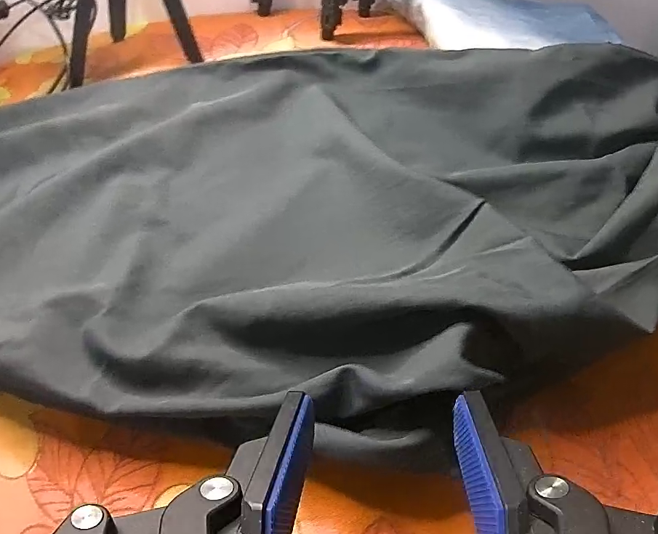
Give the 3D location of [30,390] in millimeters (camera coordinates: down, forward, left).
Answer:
(48, 149, 125)

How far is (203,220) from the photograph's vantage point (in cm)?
21.4

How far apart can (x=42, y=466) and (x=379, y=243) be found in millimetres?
180

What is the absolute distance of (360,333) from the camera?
14.9cm

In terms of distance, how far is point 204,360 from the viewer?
0.508 feet

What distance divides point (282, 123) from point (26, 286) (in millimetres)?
175

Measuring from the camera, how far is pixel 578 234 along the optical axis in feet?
0.675

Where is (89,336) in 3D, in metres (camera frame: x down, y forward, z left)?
(0.028, 0.168, 0.102)

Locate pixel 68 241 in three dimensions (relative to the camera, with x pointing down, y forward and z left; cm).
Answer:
(-1.4, 20.1, 13.4)

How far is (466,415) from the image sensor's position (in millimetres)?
101

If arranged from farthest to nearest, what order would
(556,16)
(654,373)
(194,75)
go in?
1. (556,16)
2. (194,75)
3. (654,373)

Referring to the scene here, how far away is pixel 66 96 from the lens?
277 millimetres

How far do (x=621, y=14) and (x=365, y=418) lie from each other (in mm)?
680

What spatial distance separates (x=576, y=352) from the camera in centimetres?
15.2

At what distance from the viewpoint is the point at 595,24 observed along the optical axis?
0.391 m

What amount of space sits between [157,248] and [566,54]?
0.282 m

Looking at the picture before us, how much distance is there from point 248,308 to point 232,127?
15.0 cm

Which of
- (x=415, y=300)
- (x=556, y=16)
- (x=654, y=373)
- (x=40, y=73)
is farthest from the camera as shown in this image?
(x=556, y=16)

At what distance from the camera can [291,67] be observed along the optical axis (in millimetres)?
285

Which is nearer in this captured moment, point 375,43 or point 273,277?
point 273,277

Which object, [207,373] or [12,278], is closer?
[207,373]

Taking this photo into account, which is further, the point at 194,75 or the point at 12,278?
the point at 194,75

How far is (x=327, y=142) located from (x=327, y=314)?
13.7 centimetres
